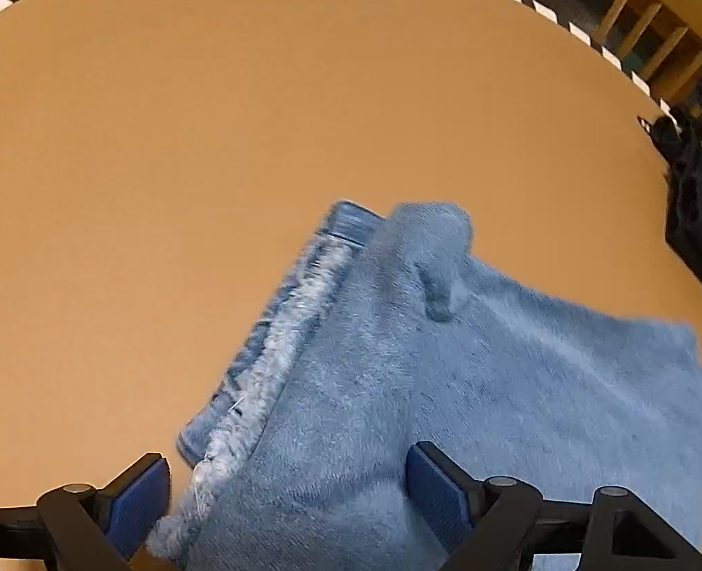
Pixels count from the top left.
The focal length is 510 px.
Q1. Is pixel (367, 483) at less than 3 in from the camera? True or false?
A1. False

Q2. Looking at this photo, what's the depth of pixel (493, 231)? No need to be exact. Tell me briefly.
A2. I'd estimate 10 in.

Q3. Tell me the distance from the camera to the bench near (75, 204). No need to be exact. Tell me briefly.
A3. It's roughly 7 in from the lens.

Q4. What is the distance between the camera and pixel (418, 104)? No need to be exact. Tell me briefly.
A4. It's roughly 11 in from the lens.

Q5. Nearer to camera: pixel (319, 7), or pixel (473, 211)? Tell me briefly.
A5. Pixel (473, 211) is closer.

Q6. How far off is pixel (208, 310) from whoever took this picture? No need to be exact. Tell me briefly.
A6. Roughly 7 in.

